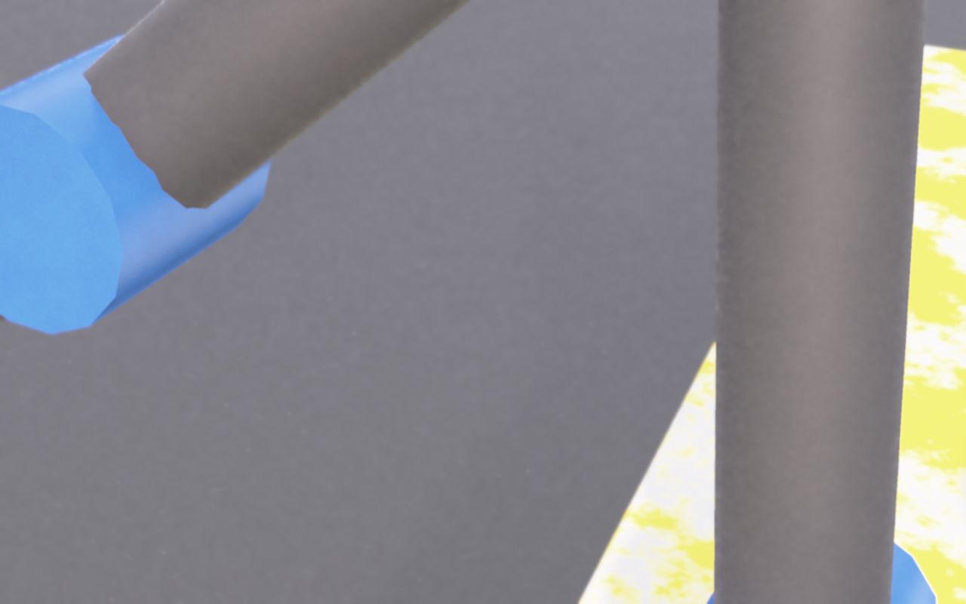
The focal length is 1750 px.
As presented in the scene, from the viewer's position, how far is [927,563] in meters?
0.796

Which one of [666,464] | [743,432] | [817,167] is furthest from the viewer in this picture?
[666,464]

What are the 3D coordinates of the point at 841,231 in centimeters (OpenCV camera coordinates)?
(9.7, -1.9, 47.6)

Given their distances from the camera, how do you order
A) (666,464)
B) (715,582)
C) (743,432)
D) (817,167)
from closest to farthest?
(817,167), (743,432), (715,582), (666,464)

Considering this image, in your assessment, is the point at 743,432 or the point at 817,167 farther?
the point at 743,432

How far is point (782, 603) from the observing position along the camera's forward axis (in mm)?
531

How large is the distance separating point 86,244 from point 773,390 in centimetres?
20.4

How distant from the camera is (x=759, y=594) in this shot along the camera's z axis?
0.533 metres

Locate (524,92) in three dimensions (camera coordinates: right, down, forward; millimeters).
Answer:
(88, -439, 3663)

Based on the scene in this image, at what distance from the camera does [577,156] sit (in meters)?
3.375

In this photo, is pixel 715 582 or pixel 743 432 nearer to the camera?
pixel 743 432

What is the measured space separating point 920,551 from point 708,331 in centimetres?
198.0

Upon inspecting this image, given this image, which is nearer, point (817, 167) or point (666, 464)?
point (817, 167)

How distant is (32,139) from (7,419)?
204.3cm

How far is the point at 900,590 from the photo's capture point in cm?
56.7

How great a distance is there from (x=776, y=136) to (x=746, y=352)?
2.69 inches

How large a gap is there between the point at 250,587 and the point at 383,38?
68.19 inches

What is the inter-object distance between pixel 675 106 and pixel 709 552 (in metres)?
2.898

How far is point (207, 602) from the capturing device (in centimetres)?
211.8

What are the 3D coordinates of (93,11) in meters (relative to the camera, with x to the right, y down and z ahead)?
(-0.890, -0.663, 3.992)

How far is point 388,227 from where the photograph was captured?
10.042ft

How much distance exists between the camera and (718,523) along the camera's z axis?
54.3 cm

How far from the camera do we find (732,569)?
1.768 feet
